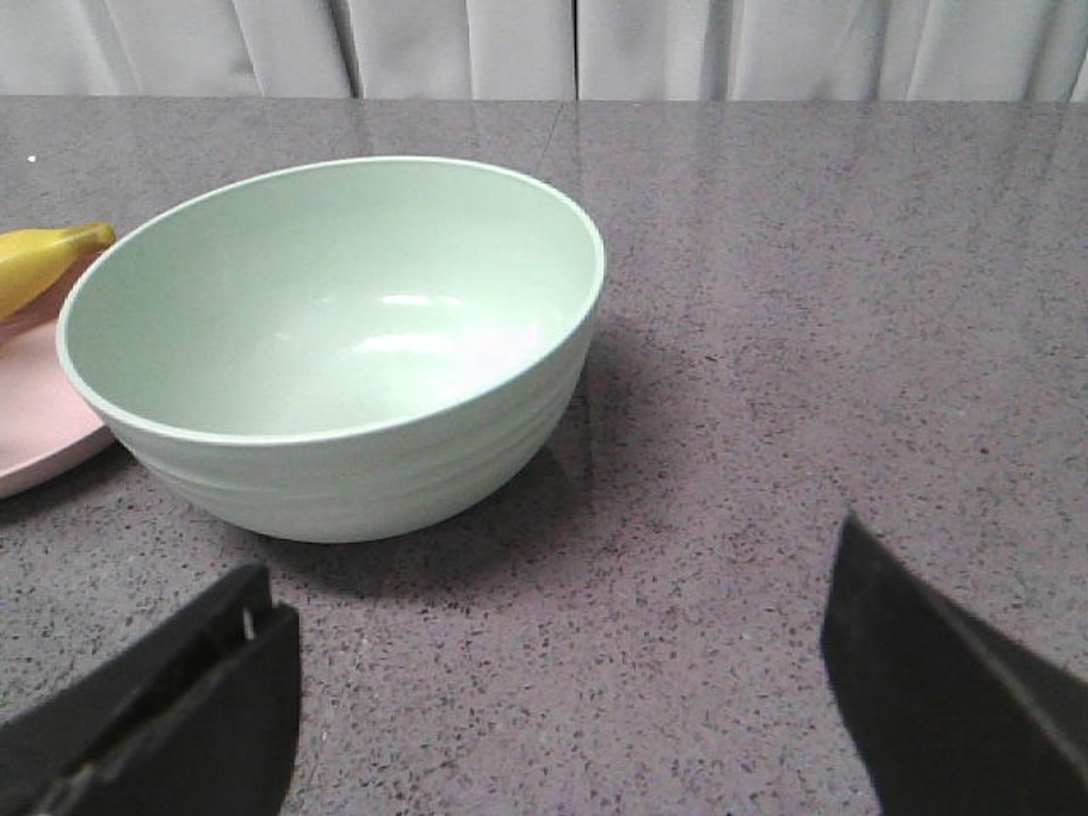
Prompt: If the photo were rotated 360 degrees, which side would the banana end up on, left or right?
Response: Left.

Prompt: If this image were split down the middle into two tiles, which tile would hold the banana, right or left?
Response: Left.

